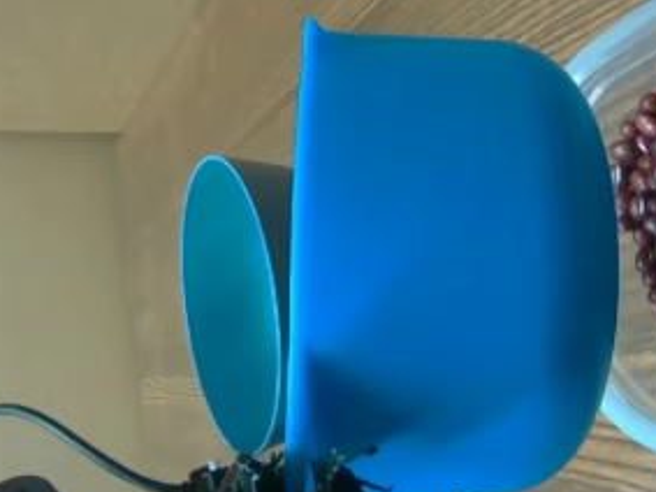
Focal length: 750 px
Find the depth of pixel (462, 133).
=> The camera is 9.9 centimetres from pixel (462, 133).
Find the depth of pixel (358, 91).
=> The camera is 10.0 centimetres from pixel (358, 91).
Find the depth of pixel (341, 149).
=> The camera is 9.6 centimetres from pixel (341, 149).
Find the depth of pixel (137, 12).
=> The camera is 74.5 centimetres from pixel (137, 12).
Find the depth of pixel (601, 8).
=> The camera is 29.2 centimetres from pixel (601, 8).
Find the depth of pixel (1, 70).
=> The camera is 82.8 centimetres from pixel (1, 70).
